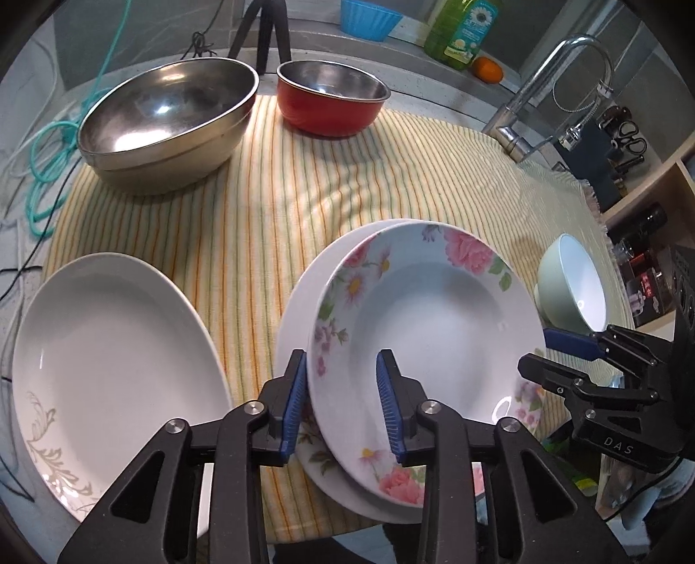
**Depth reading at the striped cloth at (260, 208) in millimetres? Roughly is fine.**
182 millimetres

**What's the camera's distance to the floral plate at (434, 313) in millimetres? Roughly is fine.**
175 millimetres

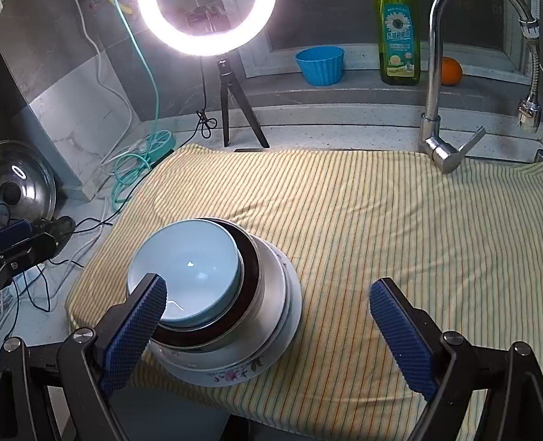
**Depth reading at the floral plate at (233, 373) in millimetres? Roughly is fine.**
261 millimetres

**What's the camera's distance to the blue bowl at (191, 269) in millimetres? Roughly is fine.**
252 millimetres

